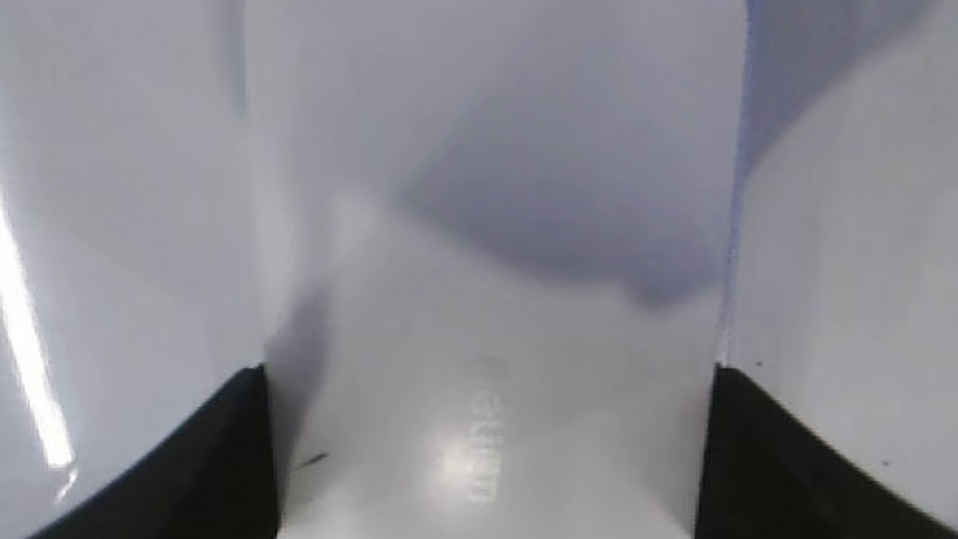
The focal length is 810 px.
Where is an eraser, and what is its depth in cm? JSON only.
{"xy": [493, 296], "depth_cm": 10.4}
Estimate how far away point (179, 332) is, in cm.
15.1
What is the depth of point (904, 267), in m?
0.15
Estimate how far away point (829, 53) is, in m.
0.14
